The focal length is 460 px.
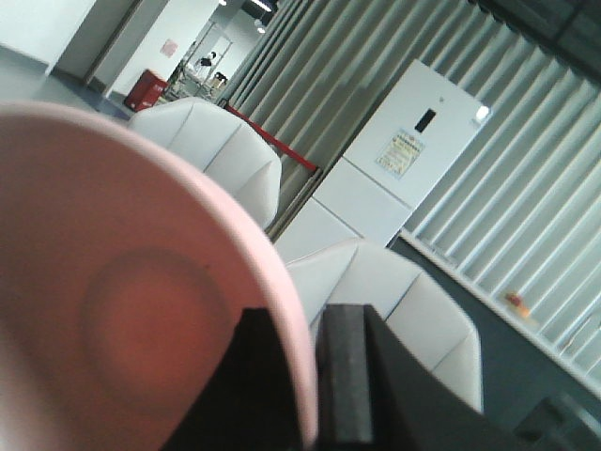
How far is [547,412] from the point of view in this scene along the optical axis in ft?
5.69

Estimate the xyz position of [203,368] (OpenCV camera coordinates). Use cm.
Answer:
(-3.0, 4.9, 14.7)

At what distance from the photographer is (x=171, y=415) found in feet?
0.48

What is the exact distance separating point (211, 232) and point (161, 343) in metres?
0.04

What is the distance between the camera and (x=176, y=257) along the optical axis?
146 millimetres

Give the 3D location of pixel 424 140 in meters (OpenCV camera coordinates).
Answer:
(0.779, -0.456, 2.848)

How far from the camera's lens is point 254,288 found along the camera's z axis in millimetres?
134

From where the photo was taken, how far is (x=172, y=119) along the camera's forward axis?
1.36 metres

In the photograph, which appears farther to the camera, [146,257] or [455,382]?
[455,382]

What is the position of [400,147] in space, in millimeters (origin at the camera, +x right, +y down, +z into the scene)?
(637, -421, 2881)

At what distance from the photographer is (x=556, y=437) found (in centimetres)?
160.8

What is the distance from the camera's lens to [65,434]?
146 mm

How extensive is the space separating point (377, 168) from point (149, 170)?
9.373ft

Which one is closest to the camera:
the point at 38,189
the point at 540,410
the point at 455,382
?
the point at 38,189

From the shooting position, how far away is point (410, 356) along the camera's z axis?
0.09 metres

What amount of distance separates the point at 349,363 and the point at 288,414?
19 mm

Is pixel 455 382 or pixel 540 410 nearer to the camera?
pixel 455 382

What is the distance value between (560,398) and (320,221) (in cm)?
163.6

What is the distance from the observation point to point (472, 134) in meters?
2.78

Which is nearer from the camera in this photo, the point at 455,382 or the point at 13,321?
the point at 13,321

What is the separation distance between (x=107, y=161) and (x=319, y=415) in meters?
0.08

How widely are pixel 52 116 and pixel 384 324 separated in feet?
0.28

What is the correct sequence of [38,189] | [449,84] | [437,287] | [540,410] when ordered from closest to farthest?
[38,189] < [437,287] < [540,410] < [449,84]
